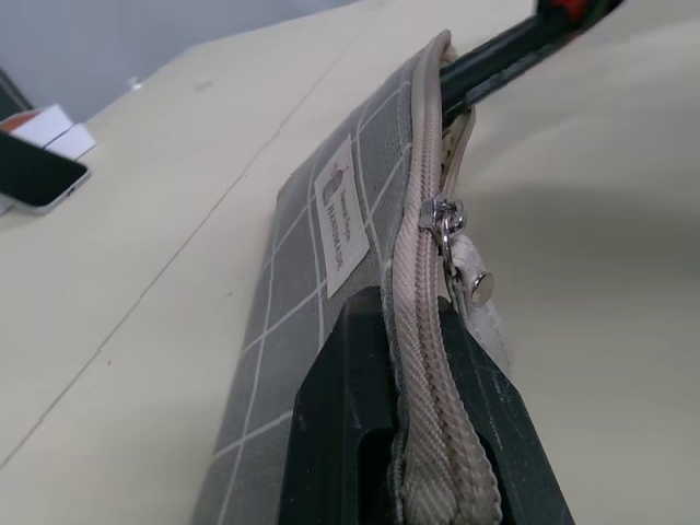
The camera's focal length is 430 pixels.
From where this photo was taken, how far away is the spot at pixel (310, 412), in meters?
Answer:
Roughly 0.064 meters from the viewpoint.
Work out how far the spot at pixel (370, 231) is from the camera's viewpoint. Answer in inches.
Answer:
The spot at pixel (370, 231) sits about 4.8 inches away.
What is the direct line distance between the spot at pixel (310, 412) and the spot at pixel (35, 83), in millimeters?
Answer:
They're about 1021 millimeters apart.
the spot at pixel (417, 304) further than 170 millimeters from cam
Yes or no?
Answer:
No
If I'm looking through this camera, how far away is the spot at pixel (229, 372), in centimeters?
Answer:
Depth: 17.9 centimeters.
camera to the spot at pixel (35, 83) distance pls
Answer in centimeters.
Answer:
The camera is 81.2 centimeters from the spot at pixel (35, 83).
